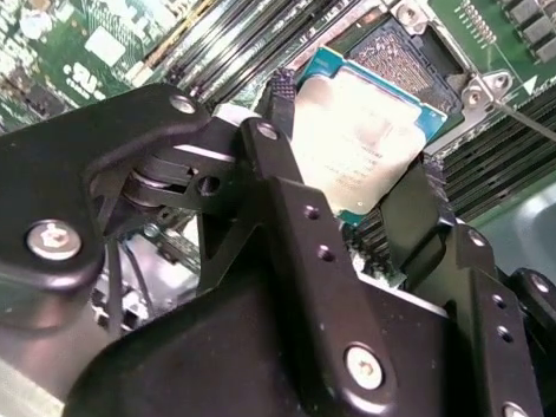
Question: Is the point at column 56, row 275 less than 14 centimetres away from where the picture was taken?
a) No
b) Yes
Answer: b)

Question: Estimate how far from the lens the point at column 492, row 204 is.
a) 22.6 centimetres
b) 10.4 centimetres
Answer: a)

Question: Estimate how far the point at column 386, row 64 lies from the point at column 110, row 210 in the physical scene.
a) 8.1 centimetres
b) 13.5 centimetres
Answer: b)

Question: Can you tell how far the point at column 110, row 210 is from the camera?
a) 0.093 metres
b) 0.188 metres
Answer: a)

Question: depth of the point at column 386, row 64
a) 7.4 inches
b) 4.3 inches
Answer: a)

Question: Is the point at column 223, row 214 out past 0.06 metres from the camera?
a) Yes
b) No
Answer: a)

